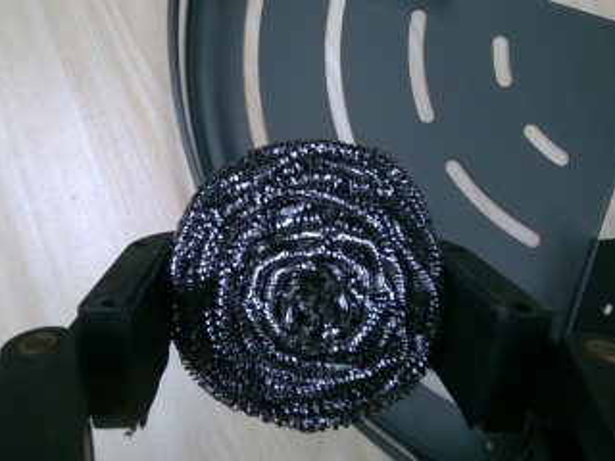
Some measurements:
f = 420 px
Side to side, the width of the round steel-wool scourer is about five centimetres.
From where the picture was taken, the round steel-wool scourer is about seven centimetres away.
